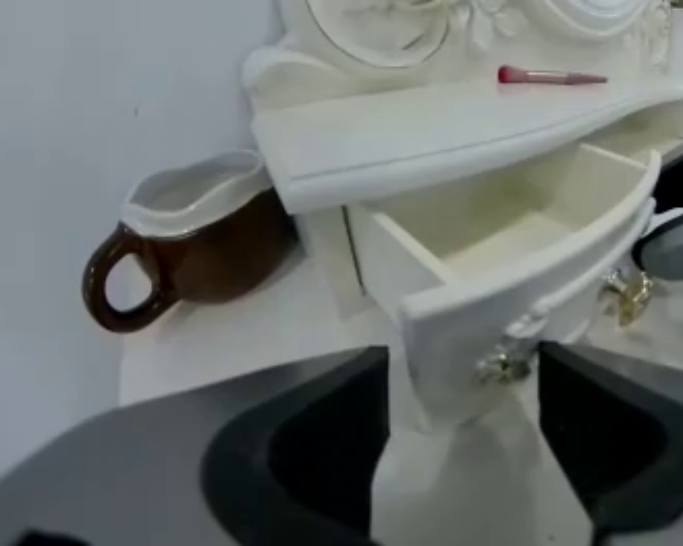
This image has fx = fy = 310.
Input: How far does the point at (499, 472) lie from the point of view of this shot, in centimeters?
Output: 10.0 centimeters or so.
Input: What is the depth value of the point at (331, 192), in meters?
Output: Approximately 0.104 meters.
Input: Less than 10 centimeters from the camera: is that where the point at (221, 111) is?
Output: nope
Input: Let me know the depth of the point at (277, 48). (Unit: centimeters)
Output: That's 17.8 centimeters.
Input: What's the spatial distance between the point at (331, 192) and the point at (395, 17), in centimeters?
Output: That's roughly 16.8 centimeters.
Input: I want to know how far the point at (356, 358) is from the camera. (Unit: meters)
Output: Maybe 0.091 meters.
